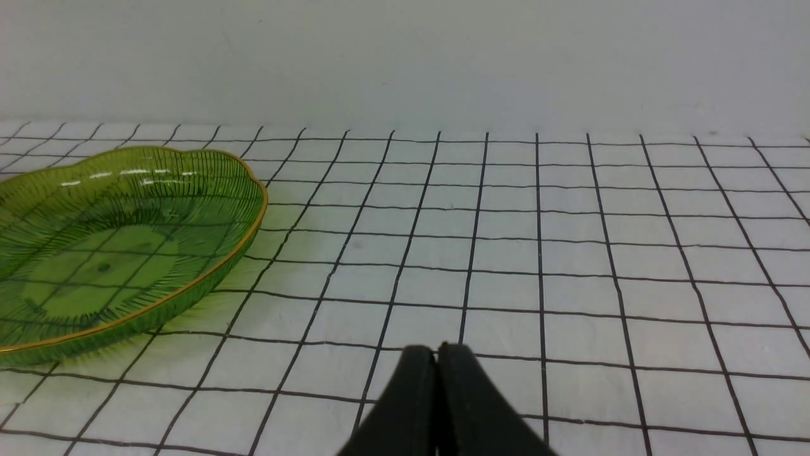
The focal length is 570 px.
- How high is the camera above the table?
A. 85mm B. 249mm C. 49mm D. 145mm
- B. 249mm
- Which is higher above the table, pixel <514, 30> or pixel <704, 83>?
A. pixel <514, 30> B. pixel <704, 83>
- A. pixel <514, 30>
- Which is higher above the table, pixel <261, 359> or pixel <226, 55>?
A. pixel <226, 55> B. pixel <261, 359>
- A. pixel <226, 55>
